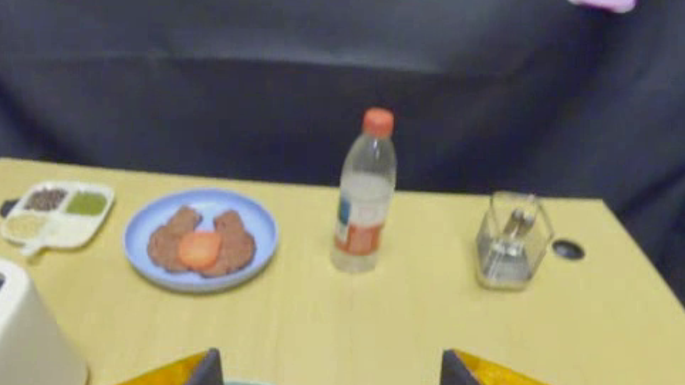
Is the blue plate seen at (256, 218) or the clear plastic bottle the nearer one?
clear plastic bottle

